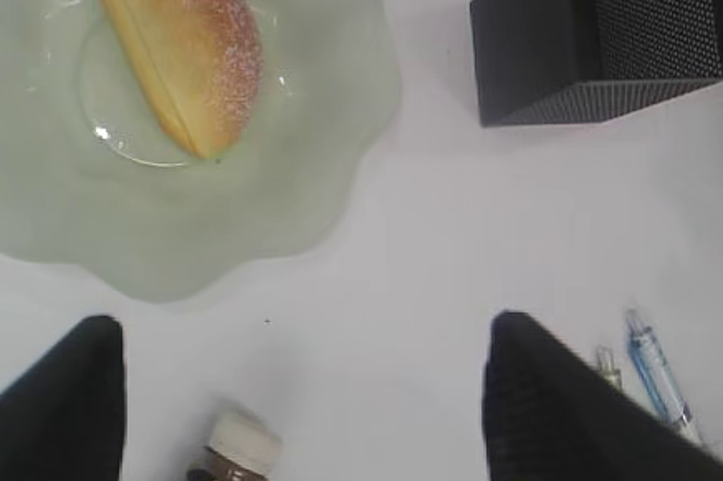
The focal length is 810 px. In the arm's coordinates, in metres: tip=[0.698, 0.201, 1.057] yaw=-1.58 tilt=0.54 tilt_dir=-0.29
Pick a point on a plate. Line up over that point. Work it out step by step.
Plate: pixel (22, 86)
Spot straight below the gripper: (200, 307)
Offset right in the image ~ -0.090 m
Offset up in the image ~ 0.106 m
Image right, in the arm's axes = (cos(yaw), sin(yaw)) = (cos(-1.58), sin(-1.58)) = (-0.009, -1.000)
Image up, in the arm's axes = (-sin(yaw), cos(yaw)) = (1.000, -0.009)
Move = offset right * image right + offset up * image up = -0.090 * (-0.009, -1.000) + 0.106 * (1.000, -0.009) = (0.107, 0.089) m
New position = tip + move = (0.698, 0.201) + (0.107, 0.089) = (0.805, 0.290) m
Distance to move = sqrt(0.107**2 + 0.089**2) = 0.139 m
Lined up already (within 0.02 m)? 0.139 >= 0.02, so no
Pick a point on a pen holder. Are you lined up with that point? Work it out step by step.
Pen holder: pixel (604, 23)
Spot straight below the gripper: (200, 307)
Offset right in the image ~ 0.212 m
Offset up in the image ~ 0.153 m
Image right, in the arm's axes = (cos(yaw), sin(yaw)) = (cos(-1.58), sin(-1.58)) = (-0.009, -1.000)
Image up, in the arm's axes = (-sin(yaw), cos(yaw)) = (1.000, -0.009)
Move = offset right * image right + offset up * image up = 0.212 * (-0.009, -1.000) + 0.153 * (1.000, -0.009) = (0.151, -0.213) m
New position = tip + move = (0.698, 0.201) + (0.151, -0.213) = (0.849, -0.012) m
Distance to move = sqrt(0.151**2 + (-0.213)**2) = 0.261 m
Lined up (within 0.02 m)? 0.261 >= 0.02, so no
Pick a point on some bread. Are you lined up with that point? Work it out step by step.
Bread: pixel (181, 15)
Spot straight below the gripper: (200, 307)
Offset right in the image ~ -0.016 m
Offset up in the image ~ 0.130 m
Image right, in the arm's axes = (cos(yaw), sin(yaw)) = (cos(-1.58), sin(-1.58)) = (-0.009, -1.000)
Image up, in the arm's axes = (-sin(yaw), cos(yaw)) = (1.000, -0.009)
Move = offset right * image right + offset up * image up = -0.016 * (-0.009, -1.000) + 0.130 * (1.000, -0.009) = (0.130, 0.015) m
New position = tip + move = (0.698, 0.201) + (0.130, 0.015) = (0.828, 0.216) m
Distance to move = sqrt(0.130**2 + 0.015**2) = 0.131 m
Lined up (within 0.02 m)? 0.131 >= 0.02, so no
